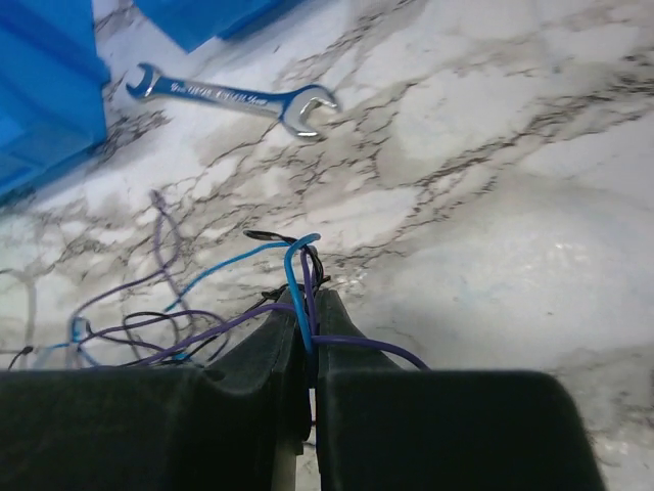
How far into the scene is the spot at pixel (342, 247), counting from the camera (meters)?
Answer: 0.198 meters
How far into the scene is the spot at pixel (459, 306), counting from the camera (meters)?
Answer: 0.175 meters
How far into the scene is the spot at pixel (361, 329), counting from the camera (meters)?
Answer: 0.189 meters
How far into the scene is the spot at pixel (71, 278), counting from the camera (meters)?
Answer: 0.259 meters
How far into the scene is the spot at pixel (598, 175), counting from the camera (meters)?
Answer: 0.164 meters
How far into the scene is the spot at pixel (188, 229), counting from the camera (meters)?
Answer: 0.232 meters
